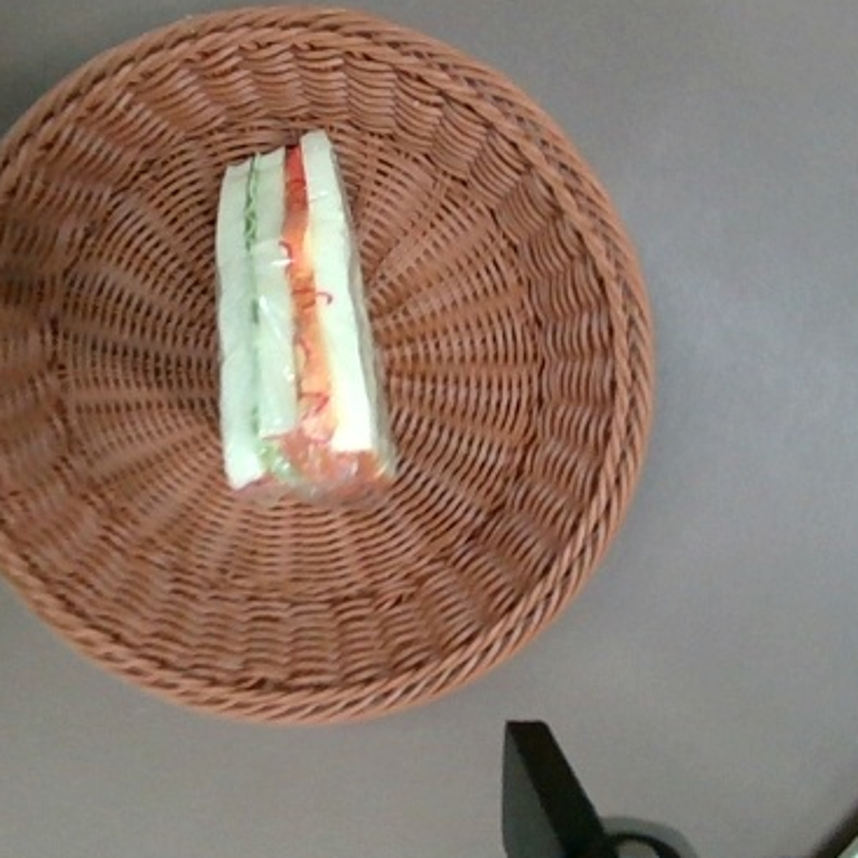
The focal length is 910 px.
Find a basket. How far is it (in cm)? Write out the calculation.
Position in the image: (529, 487)
Edge pixels: (73, 75), (508, 655)
Apparent span = √((508 − 73)² + (655 − 75)²) = 725 px
Physical span ≈ 29.1 cm
Depth = focal length × physical span / apparent span = 910 × 29.1 / 725 = 36.5 cm
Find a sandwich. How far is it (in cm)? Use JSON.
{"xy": [298, 326], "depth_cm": 31.2}
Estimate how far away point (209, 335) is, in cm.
40.1
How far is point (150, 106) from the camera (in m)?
0.367
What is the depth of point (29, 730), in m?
0.459
